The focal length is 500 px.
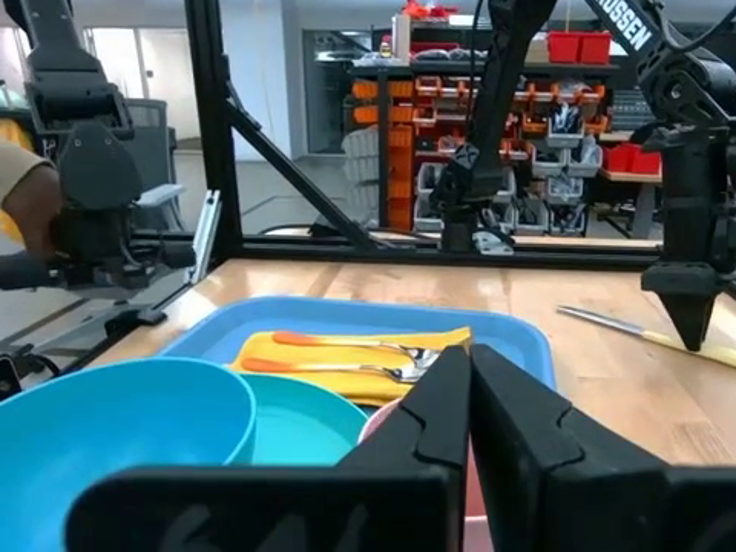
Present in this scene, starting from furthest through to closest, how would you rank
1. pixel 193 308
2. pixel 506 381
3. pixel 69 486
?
pixel 193 308
pixel 69 486
pixel 506 381

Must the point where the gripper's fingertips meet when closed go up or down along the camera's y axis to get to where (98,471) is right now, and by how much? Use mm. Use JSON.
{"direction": "down", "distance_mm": 94}

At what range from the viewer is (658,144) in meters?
0.452

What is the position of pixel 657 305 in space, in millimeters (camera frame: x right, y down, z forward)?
(363, 38, 588)

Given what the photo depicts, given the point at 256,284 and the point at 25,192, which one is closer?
the point at 25,192

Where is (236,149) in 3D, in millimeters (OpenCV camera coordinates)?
(-190, -185, 747)

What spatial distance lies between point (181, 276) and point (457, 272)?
0.390m

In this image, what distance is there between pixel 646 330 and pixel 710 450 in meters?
0.204

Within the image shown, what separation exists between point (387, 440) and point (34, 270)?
528mm

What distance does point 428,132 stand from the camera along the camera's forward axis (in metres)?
2.482

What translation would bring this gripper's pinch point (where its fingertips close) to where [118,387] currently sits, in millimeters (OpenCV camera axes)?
(-172, 49, 208)

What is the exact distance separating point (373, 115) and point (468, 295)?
2121 millimetres

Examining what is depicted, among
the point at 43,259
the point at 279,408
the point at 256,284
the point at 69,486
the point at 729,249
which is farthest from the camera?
the point at 256,284

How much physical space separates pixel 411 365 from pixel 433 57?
2.182m

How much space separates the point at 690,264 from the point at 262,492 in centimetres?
50.2

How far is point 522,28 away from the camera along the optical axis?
585 millimetres

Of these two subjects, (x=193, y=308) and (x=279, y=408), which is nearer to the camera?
(x=279, y=408)

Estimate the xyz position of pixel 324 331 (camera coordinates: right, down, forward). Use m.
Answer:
(-0.046, 0.061, 0.543)

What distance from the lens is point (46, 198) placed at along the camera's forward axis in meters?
0.463

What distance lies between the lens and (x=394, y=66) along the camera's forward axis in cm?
241.4

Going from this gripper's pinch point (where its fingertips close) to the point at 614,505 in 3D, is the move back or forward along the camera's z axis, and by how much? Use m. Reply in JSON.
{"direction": "back", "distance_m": 0.066}

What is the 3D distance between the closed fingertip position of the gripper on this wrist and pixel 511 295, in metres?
0.552

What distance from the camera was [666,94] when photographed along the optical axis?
0.433m

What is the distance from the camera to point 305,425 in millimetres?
363

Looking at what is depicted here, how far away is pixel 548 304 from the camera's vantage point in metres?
0.604

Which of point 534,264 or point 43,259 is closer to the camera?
point 43,259

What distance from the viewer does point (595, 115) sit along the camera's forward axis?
6.901 ft
